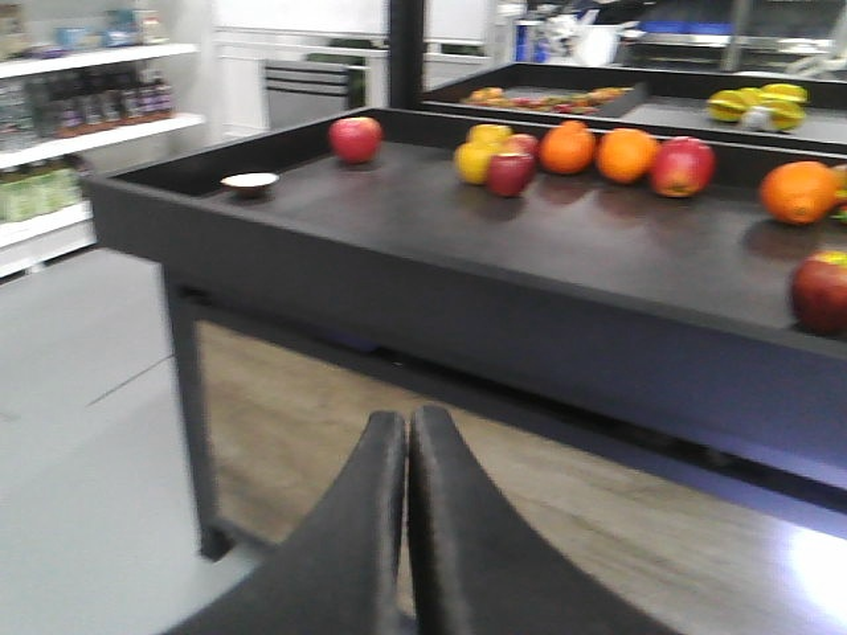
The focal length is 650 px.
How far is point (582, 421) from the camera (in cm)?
72.5
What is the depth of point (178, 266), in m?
0.901
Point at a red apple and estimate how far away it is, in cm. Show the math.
Pixel: (683, 164)
Edges: (682, 136), (682, 196)
Size in pixels = 196 − 136 = 60 px
True size ≈ 9.6 cm
Depth = focal length × true size / size in pixels = 650 × 9.6 / 60 = 104.0 cm
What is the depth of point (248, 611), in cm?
6.1
